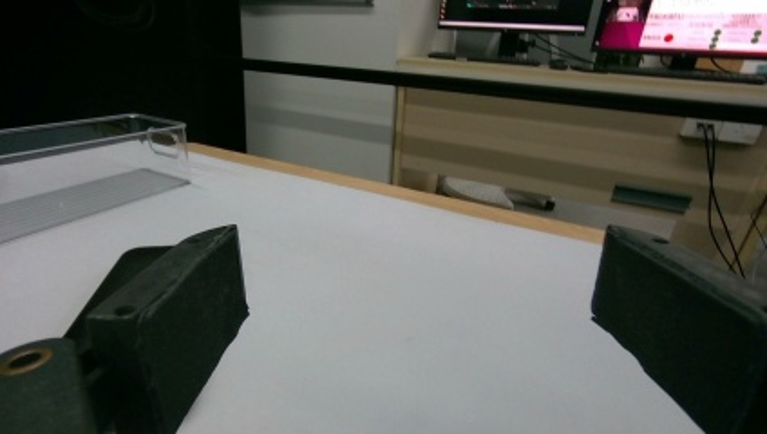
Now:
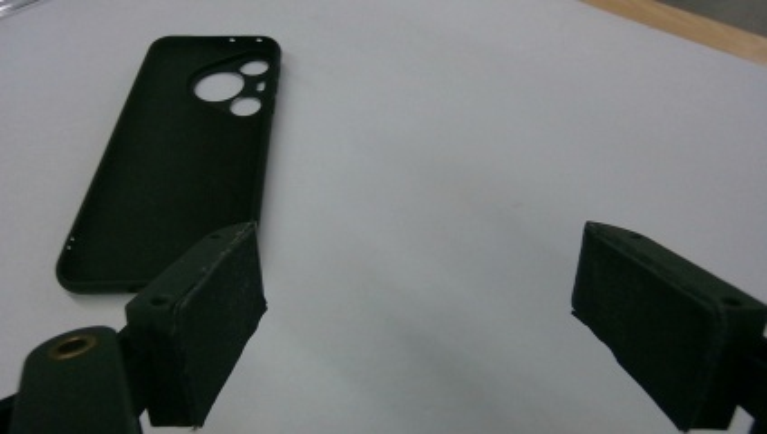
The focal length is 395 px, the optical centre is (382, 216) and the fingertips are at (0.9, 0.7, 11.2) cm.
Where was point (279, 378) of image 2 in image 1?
out of view
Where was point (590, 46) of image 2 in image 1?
[458, 234]
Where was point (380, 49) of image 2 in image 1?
[305, 246]
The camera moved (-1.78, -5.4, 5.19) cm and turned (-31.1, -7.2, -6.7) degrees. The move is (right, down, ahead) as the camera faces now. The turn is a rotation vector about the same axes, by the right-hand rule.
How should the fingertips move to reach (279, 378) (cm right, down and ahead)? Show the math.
Same point in image 1: out of view, so can't triangulate
Depth ≈ 14.8 cm
Right of the camera = (x − centre x) × depth ÷ focal length = (279 − 382) × 14.8 ÷ 395 = -3.9 cm
Down from the camera = (y − centre y) × depth ÷ focal length = (378 − 216) × 14.8 ÷ 395 = 6.1 cm
From the fingertips = (right, down, depth) − fingertips = (-3.9, 6.1, 14.8) − (0.9, 0.7, 11.2) = (-4.8, 5.4, 3.6) cm
Between the fingers? no
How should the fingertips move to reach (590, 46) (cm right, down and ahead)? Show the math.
Same point in image 1: (458, 234)
Lens distortion: small
Corrected for the turn = (458, 234) rotated by (31.1, 7.2, 6.7) degrees = (537, 13)
Parallax in x = 537 − 590 = -53 px
Pixels from centre = 537 − 382 = 155 px
Depth = (focal length × move right − pixels from centre × move ahead) ÷ parallax = (395 × (-1.78) − 155 × 5.19) ÷ (-53) = (-703.1 − 804.45) ÷ (-53) = -1507.55 ÷ (-53) = 28.4 cm
Right of the camera ≈ 15.1 cm
Down from the camera ≈ -12.5 cm
From the fingertips = (right, down, depth) − fingertips = (15.1, -12.5, 28.4) − (0.9, 0.7, 11.2) = (14.2, -13.2, 17.2) cm
Between the fingers? no
